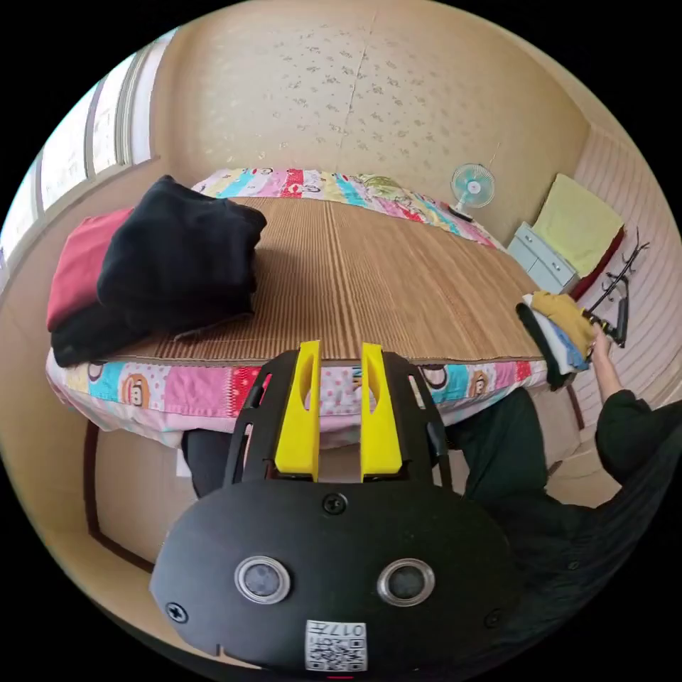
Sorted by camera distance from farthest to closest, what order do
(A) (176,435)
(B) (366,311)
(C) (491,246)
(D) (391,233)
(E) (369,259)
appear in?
(C) (491,246) → (D) (391,233) → (E) (369,259) → (B) (366,311) → (A) (176,435)

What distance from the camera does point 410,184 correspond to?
53.47 inches

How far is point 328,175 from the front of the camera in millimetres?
1183

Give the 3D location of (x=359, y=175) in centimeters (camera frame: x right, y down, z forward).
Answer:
(12.6, -139.0, 126.4)

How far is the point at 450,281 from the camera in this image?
1.957 feet

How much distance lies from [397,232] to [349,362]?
0.679 m

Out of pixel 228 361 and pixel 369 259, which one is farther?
pixel 369 259

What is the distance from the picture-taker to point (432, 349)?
0.402 meters

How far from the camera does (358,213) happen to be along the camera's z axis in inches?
30.51

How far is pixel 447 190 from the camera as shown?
138.4 centimetres

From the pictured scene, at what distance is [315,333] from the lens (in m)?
0.357

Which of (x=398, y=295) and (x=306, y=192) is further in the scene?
(x=306, y=192)

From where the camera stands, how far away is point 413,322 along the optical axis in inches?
17.10

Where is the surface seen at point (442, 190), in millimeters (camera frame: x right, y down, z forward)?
(917, -1452, 1386)

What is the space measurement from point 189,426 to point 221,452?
0.069 metres

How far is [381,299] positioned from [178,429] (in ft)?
1.575

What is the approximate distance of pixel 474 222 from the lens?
1372 millimetres

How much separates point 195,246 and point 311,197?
2.757 ft

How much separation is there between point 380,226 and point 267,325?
66.7 cm

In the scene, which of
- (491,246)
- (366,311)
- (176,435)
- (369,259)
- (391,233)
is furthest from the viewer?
(491,246)

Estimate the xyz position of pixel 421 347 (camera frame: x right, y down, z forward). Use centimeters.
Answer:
(16.0, 0.0, 39.7)

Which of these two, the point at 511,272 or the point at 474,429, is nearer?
the point at 474,429

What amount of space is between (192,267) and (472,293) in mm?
752
